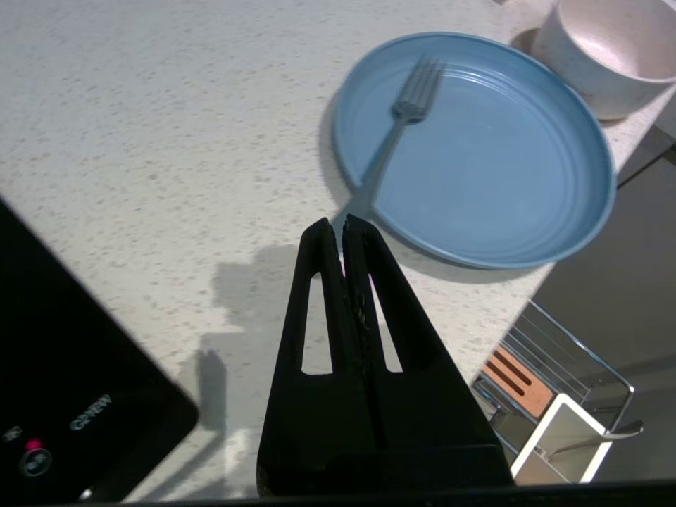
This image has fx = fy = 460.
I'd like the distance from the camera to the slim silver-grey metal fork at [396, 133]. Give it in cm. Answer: 32.6 cm
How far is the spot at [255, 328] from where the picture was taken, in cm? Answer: 25.7 cm
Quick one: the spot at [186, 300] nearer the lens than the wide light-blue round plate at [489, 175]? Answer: yes
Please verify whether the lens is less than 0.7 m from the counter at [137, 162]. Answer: yes
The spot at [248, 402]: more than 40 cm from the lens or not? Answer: no
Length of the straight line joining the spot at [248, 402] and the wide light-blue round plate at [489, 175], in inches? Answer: 8.7 in
